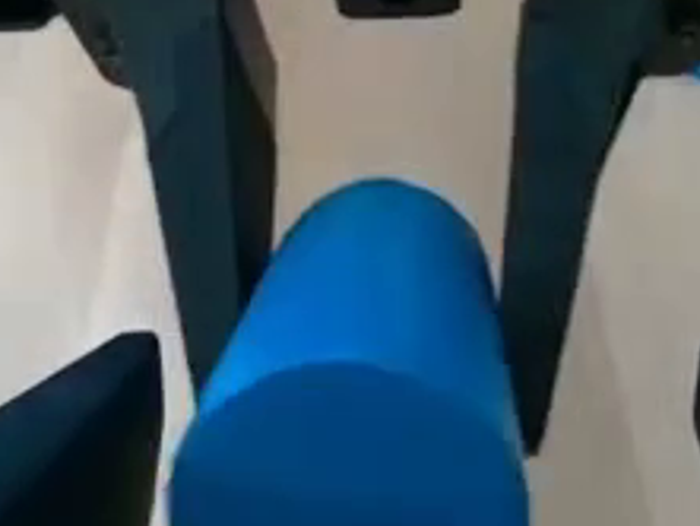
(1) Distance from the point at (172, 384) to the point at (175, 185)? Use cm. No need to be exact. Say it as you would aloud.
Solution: fifteen centimetres
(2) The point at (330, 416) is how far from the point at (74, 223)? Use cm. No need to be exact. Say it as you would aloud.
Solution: twenty-four centimetres
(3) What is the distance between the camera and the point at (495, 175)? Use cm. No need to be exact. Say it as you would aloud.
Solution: thirty-three centimetres
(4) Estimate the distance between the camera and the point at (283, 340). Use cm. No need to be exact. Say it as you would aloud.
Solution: nine centimetres
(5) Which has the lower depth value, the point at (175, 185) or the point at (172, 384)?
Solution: the point at (175, 185)
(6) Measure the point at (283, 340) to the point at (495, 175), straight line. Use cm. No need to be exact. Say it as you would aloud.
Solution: twenty-five centimetres
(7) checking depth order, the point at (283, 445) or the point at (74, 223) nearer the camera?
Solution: the point at (283, 445)
